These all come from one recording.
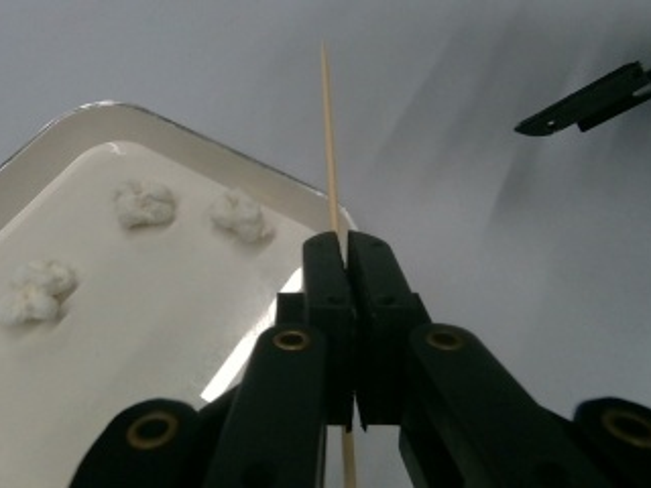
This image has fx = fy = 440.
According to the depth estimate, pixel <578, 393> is 16.1 centimetres from the camera.
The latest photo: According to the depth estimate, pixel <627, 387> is 16.3 centimetres from the camera.
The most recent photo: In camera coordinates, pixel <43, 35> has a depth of 24.2 centimetres.
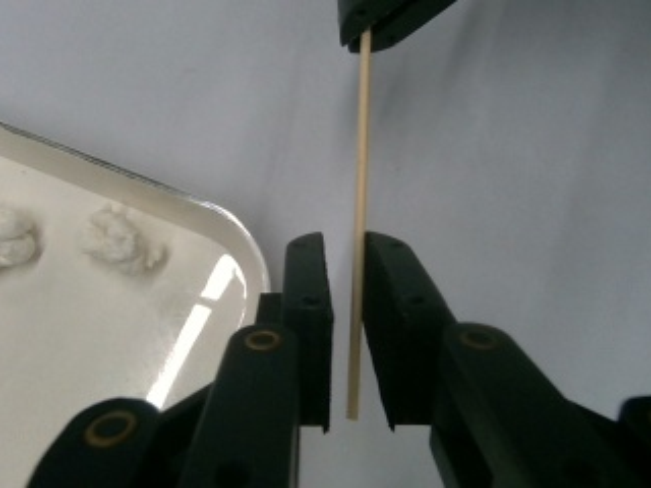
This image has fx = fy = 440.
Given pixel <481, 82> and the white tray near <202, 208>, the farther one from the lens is pixel <481, 82>.
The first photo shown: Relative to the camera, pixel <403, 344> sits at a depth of 7.8 centimetres.
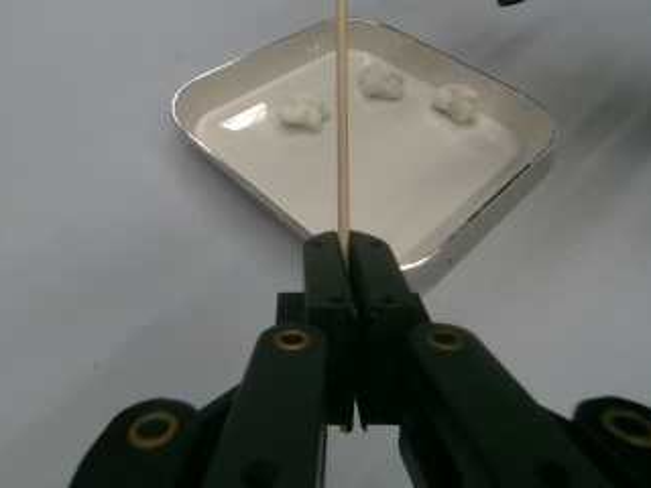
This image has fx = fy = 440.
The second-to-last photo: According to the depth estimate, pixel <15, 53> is 15.8 centimetres from the camera.
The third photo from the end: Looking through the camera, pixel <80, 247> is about 17.5 centimetres away.
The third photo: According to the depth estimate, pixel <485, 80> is 24.5 centimetres from the camera.
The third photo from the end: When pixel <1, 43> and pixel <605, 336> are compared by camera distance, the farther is pixel <1, 43>.
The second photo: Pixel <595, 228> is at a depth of 15.4 centimetres.
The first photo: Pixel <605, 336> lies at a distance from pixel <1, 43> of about 33.0 centimetres.
